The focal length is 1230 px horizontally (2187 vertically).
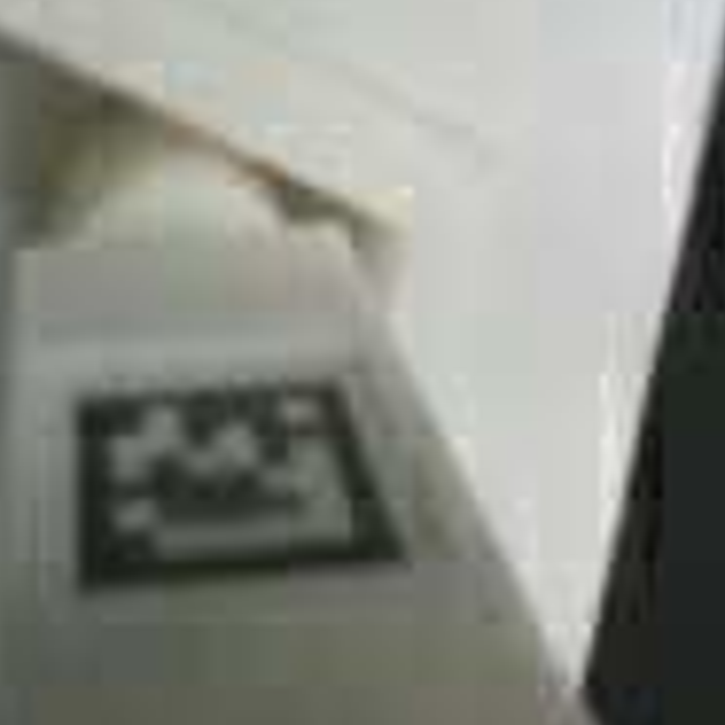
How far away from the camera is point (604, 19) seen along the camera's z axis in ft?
0.41

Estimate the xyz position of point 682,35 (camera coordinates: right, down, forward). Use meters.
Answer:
(0.031, -0.018, 0.128)

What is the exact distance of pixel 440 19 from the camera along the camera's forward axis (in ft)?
0.40

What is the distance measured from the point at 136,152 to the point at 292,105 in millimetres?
18

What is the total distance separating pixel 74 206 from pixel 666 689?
0.09m

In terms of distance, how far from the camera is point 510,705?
2.84 inches

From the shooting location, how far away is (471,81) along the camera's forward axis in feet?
0.41

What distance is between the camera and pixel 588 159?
0.13 meters

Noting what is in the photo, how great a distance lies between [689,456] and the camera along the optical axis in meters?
0.17

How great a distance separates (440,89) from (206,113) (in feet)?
0.08

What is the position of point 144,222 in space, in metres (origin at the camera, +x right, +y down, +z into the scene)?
(-0.022, -0.008, 0.124)

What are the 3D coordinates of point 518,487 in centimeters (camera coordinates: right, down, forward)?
(1.6, 0.7, 13.2)

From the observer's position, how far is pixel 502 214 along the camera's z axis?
5.00 inches

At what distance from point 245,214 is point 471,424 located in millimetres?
26

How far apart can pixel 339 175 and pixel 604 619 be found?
0.07 m

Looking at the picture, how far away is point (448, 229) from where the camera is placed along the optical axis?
12.6 cm

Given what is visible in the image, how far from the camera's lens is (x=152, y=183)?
12.4 cm
